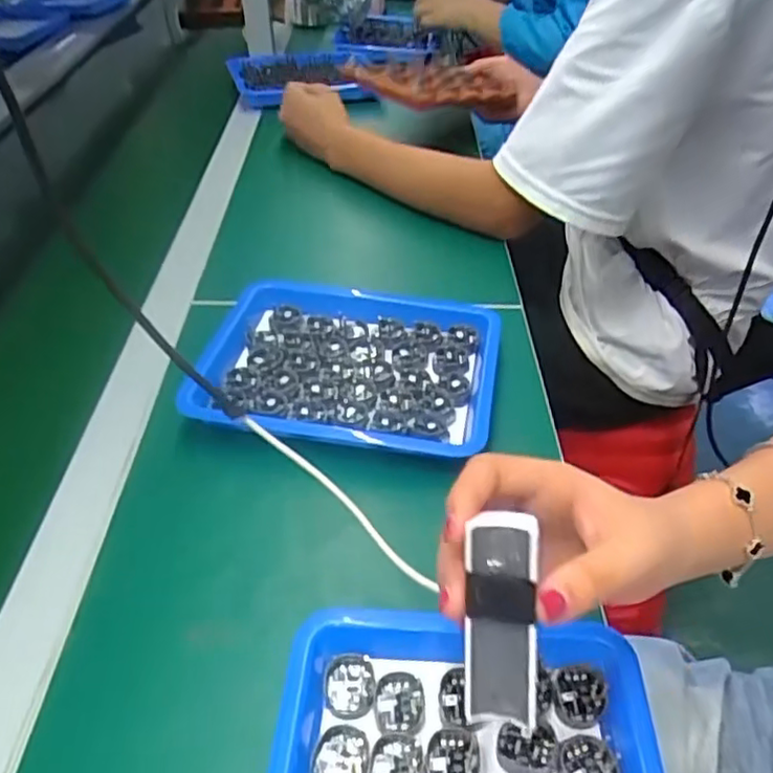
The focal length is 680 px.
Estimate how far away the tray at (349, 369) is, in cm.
52.8
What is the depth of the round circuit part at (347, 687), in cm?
34.5
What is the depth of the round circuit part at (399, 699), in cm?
33.6
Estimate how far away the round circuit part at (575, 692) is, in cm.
34.4
